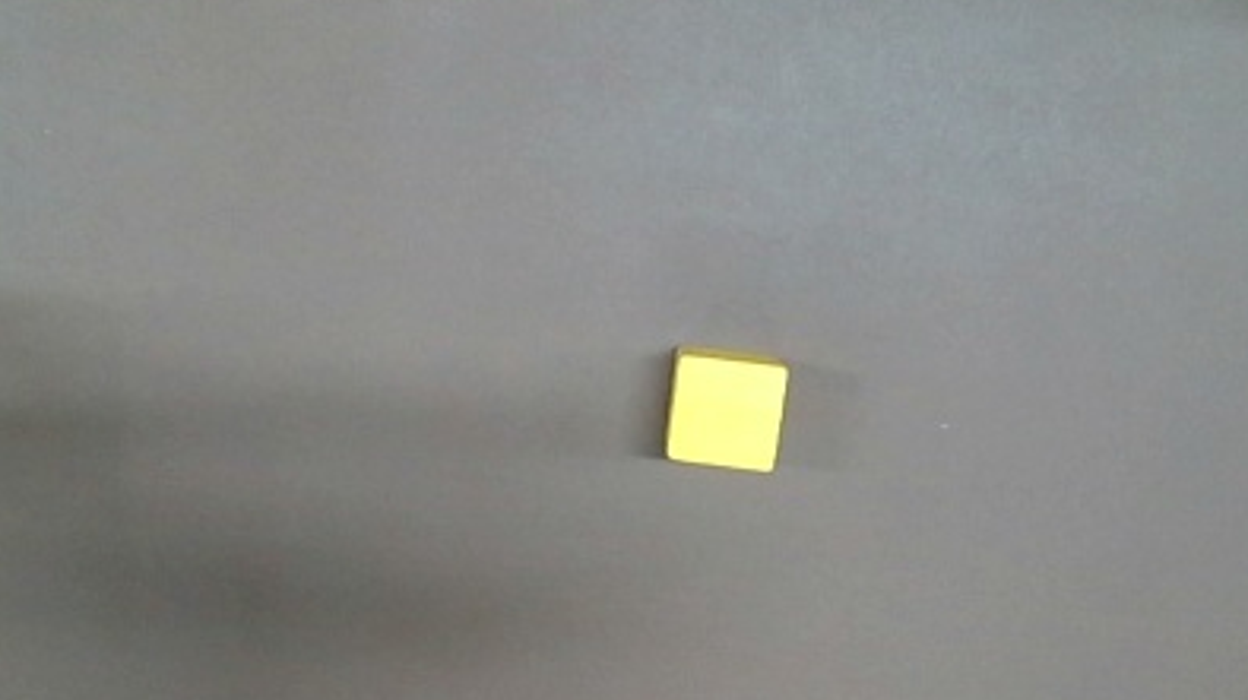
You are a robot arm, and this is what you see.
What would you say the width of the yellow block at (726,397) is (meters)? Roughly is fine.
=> around 0.05 meters
